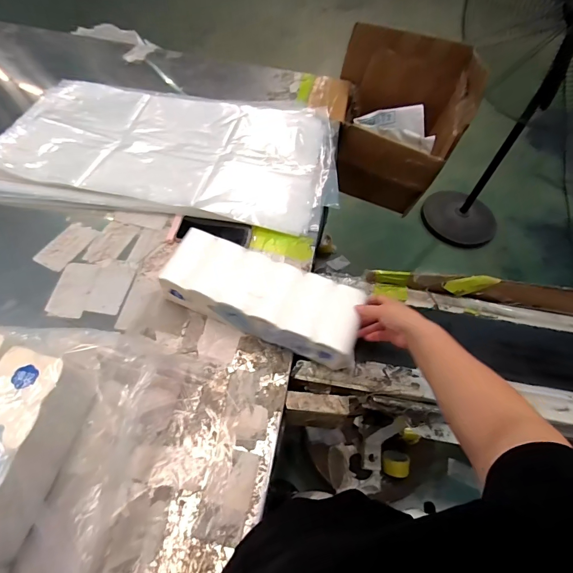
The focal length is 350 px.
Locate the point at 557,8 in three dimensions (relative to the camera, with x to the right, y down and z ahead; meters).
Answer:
(0.795, -0.817, 1.039)

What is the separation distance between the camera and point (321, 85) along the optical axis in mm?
1149

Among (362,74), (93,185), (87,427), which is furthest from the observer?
(362,74)

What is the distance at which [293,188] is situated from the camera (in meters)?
0.90

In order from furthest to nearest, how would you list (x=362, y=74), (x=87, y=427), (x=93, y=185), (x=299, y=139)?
(x=362, y=74) → (x=299, y=139) → (x=93, y=185) → (x=87, y=427)

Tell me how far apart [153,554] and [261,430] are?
0.725 feet

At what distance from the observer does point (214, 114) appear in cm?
100.2

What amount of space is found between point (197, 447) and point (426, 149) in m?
1.04

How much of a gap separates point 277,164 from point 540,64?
3.247 ft

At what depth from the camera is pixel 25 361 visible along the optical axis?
20.23 inches

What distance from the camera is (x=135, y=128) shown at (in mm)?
959

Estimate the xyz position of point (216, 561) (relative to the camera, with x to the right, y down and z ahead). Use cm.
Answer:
(-10.0, 39.0, 50.2)

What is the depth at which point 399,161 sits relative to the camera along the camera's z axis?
1.13m

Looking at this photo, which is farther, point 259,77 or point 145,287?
point 259,77

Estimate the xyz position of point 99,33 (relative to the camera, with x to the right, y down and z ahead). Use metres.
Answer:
(-0.744, -1.006, 1.407)

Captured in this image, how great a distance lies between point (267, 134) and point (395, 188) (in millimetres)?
476

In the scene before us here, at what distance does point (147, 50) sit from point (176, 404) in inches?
48.32

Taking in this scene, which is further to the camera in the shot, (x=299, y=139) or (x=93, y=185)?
(x=299, y=139)

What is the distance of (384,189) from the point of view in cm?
122.4

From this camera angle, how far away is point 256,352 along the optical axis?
675 mm

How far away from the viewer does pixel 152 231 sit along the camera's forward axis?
80.8 cm

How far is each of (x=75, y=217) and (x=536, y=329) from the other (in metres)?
1.02

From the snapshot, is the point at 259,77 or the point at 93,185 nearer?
the point at 93,185
